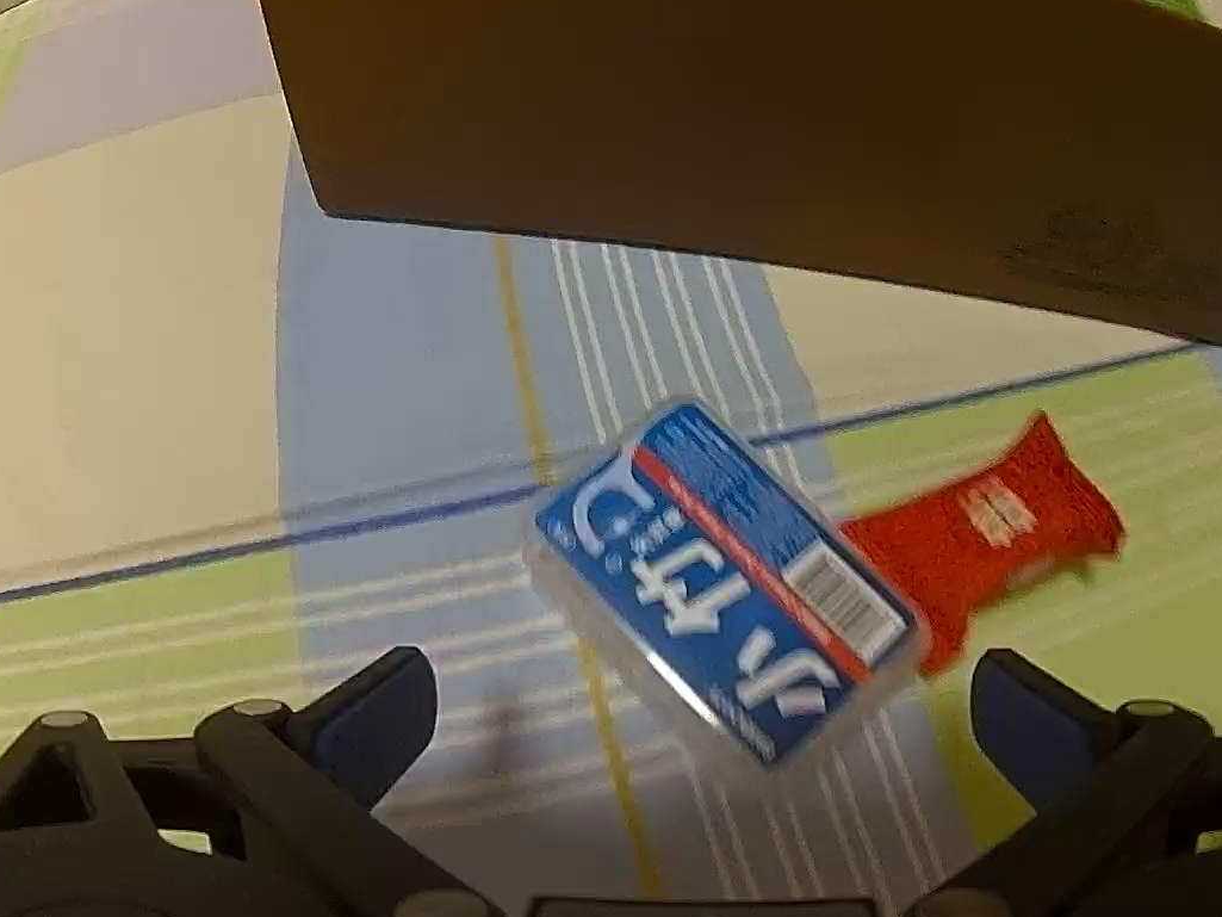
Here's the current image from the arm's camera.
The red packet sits 8.2 inches from the camera.
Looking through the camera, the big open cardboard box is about 8.4 inches away.
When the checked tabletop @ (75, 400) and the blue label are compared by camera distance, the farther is the checked tabletop.
